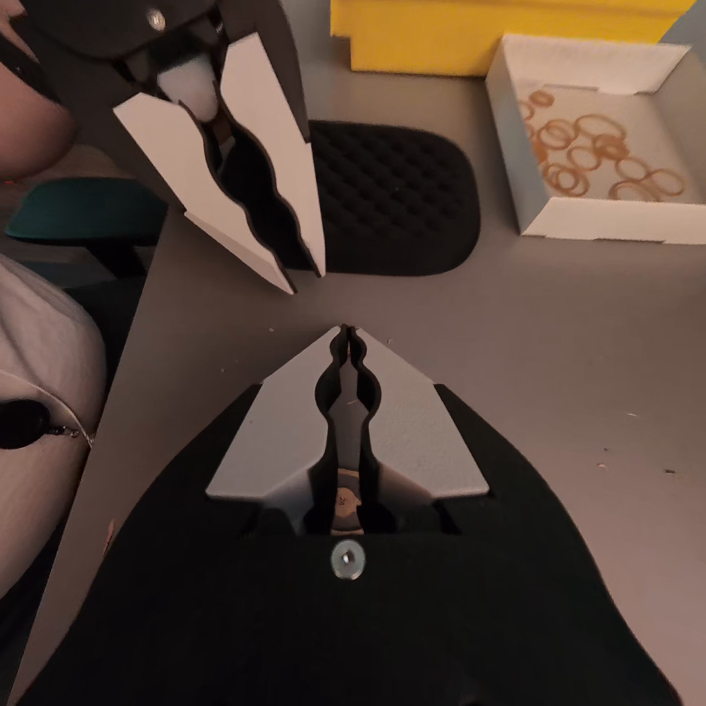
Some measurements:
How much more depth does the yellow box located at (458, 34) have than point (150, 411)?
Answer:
0.089 meters
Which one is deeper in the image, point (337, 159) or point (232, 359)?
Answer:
point (337, 159)
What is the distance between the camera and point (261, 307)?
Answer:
0.190 meters
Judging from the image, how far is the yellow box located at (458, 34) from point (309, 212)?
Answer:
0.250 meters
